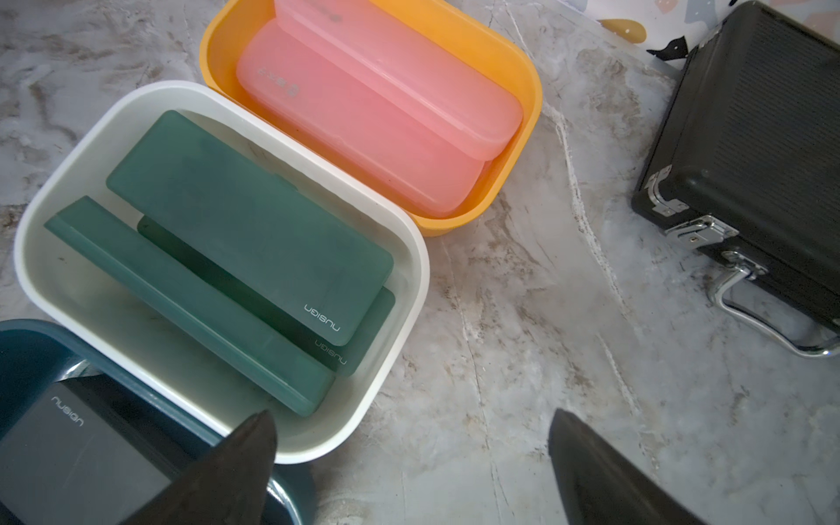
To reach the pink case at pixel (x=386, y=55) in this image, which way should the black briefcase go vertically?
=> Up
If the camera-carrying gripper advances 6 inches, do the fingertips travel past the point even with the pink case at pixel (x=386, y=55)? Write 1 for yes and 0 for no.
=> 0
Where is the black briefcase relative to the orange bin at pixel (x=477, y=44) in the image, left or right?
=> Right
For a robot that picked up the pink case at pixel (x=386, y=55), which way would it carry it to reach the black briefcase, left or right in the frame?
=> Right
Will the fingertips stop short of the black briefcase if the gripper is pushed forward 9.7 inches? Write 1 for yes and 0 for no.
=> 0
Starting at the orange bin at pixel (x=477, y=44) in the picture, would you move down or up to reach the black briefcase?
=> Down
